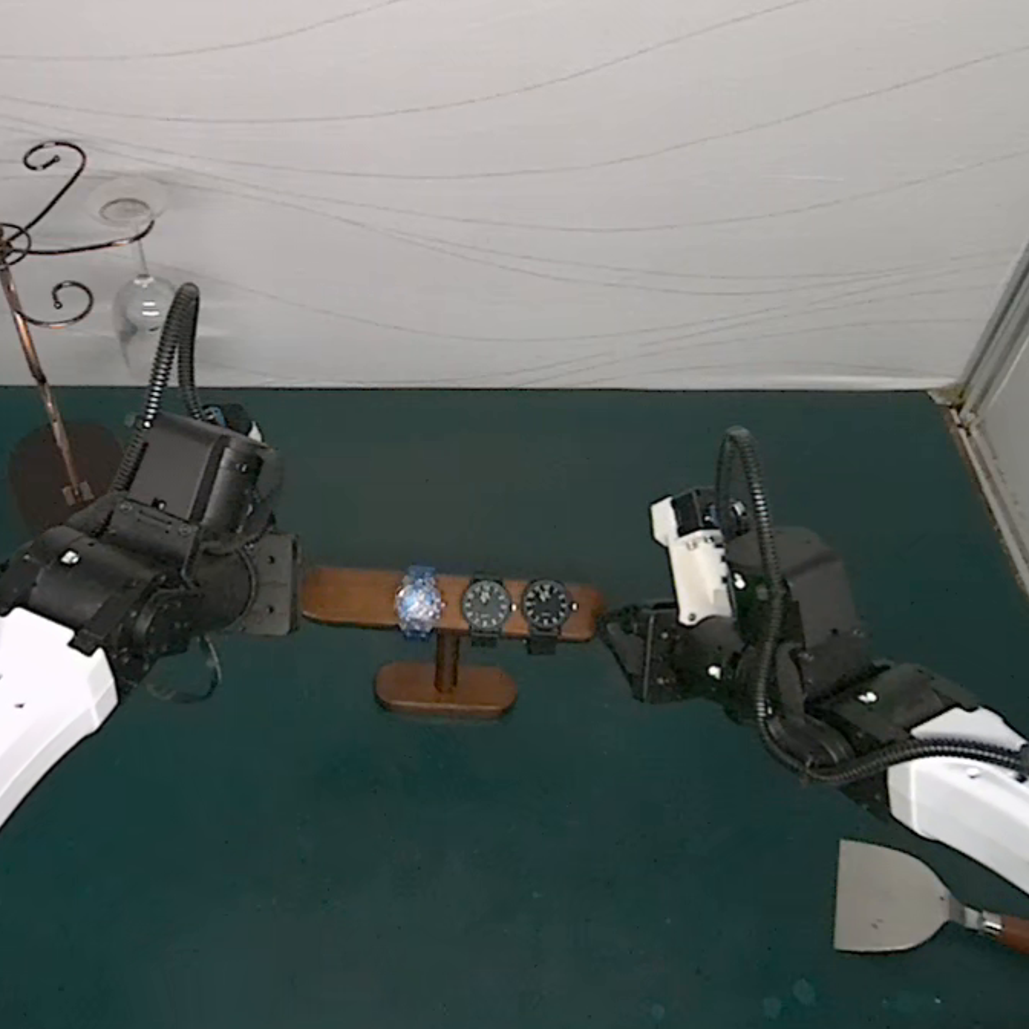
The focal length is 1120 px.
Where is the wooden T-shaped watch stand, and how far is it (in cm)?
(331, 594), 88.8 cm
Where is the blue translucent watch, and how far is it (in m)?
(418, 604), 0.871 m
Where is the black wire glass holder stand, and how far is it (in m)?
(71, 476), 1.113 m
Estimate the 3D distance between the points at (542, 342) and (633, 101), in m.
0.299
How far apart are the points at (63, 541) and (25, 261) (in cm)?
42.0
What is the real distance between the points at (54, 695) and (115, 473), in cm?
67.0
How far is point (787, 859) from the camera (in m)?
0.910
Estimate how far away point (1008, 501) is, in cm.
121.8
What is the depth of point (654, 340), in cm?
120.8
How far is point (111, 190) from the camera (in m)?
0.926
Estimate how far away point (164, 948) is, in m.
0.856
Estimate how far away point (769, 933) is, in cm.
86.3
